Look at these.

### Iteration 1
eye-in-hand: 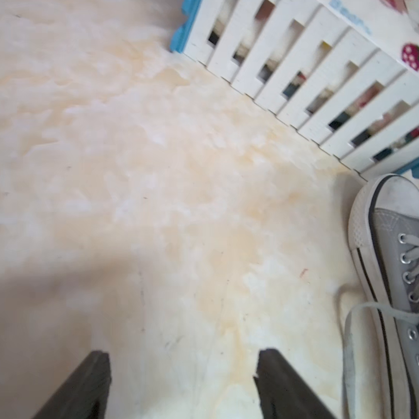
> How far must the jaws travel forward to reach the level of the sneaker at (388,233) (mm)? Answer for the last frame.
145

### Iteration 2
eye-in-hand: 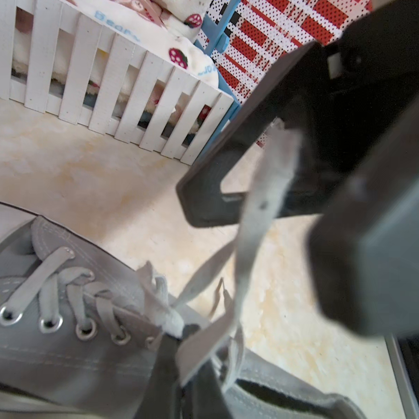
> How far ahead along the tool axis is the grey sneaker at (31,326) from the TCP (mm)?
6
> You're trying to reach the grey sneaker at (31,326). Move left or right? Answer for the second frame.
left
